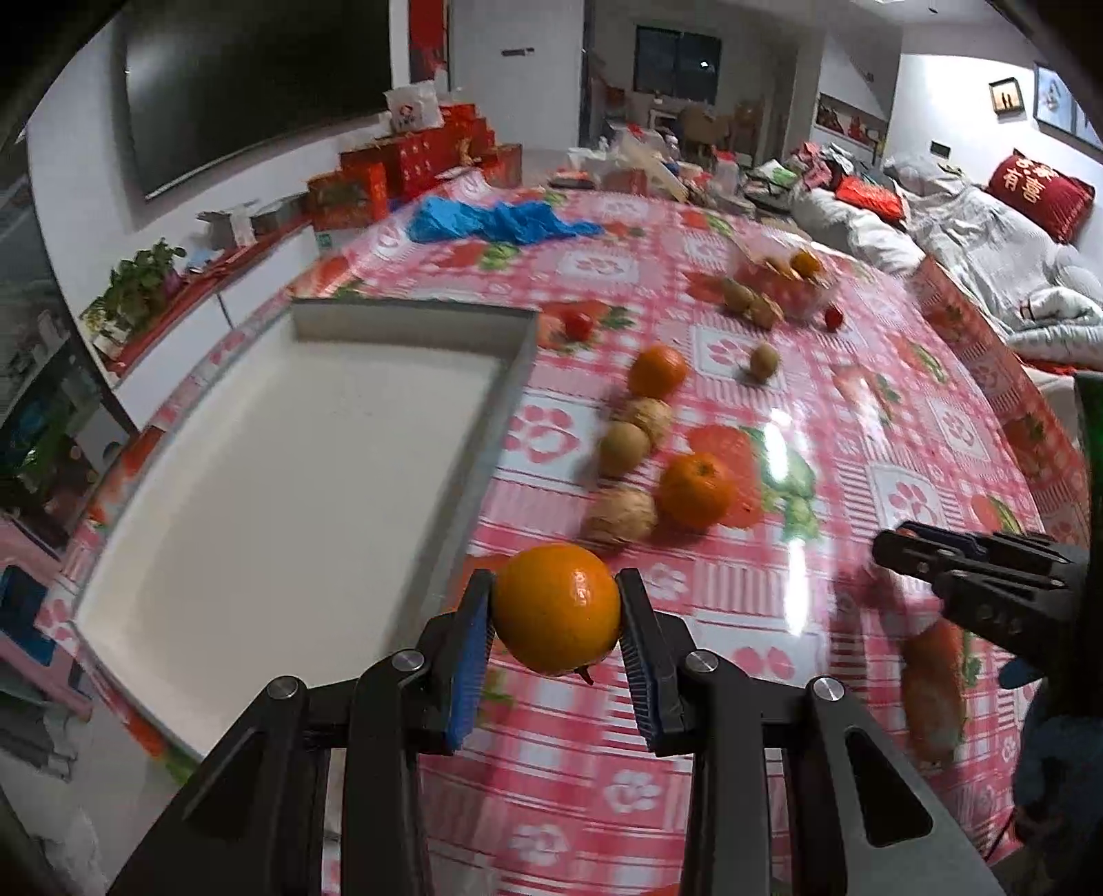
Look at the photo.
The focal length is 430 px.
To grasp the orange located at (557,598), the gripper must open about 3.2cm.
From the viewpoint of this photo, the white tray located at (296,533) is 18.7cm away.
